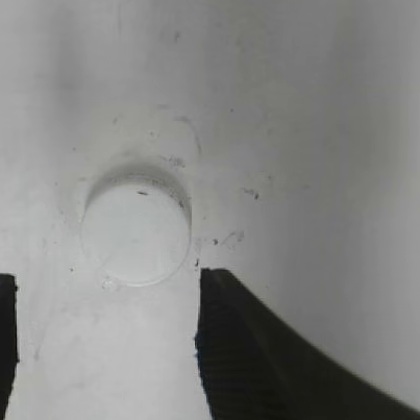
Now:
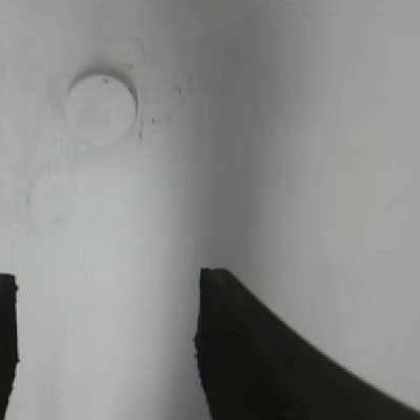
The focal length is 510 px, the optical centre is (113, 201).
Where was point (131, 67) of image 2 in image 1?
[180, 167]
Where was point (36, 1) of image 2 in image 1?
[30, 80]
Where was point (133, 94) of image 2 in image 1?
[185, 208]
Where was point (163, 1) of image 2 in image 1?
[226, 67]
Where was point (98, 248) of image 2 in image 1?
[143, 418]
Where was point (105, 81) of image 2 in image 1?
[142, 193]
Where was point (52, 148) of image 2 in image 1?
[68, 285]
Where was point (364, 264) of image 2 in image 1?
out of view
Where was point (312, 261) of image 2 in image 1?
out of view
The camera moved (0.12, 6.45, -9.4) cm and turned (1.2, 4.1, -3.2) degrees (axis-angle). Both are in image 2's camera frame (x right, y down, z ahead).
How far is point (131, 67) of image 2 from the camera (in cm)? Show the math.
In image 1: (180, 167)
Lens distortion: small
With the camera's turn undone = (180, 167) rotated by (-1.2, -4.1, 3.2) degrees = (145, 181)
Shift in y = 181 − 67 = 114 px
Pixels from centre = 181 − 201 = -20 px
Depth = (focal length × move down − pixels from centre × move ahead) / shift = (510 × 6.45 − (-20) × (-9.4)) / 114 = (3289.5 − 188) / 114 = 3101.5 / 114 = 27.2 cm
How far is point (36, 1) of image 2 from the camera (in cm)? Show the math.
In image 1: (30, 80)
Lens distortion: small
With the camera's turn undone = (30, 80) rotated by (-1.2, -4.1, 3.2) degrees = (-1, 84)
Shift in y = 84 − 1 = 83 px
Pixels from centre = 84 − 201 = -117 px
Depth = (focal length × move down − pixels from centre × move ahead) / shift = (510 × 6.45 − (-117) × (-9.4)) / 83 = (3289.5 − 1099.8) / 83 = 2189.7 / 83 = 26.4 cm
